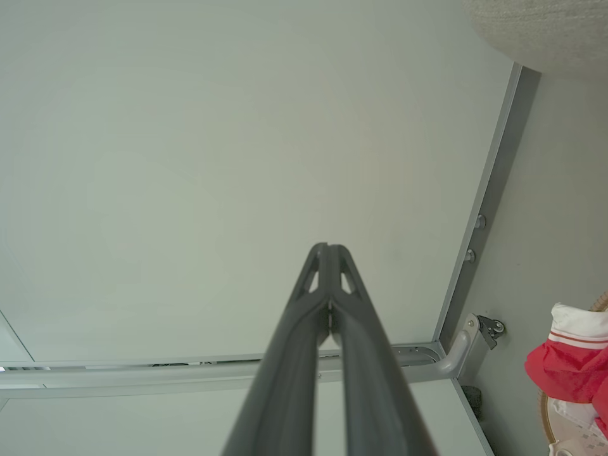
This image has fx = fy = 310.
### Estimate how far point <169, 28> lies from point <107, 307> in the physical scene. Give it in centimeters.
66.0 centimeters

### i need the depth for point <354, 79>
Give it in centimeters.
56.9 centimeters

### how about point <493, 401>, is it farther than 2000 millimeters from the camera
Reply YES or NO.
NO

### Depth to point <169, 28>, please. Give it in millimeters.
519 millimeters

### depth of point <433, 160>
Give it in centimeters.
65.1 centimeters

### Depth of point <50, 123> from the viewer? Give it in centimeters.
57.5 centimeters

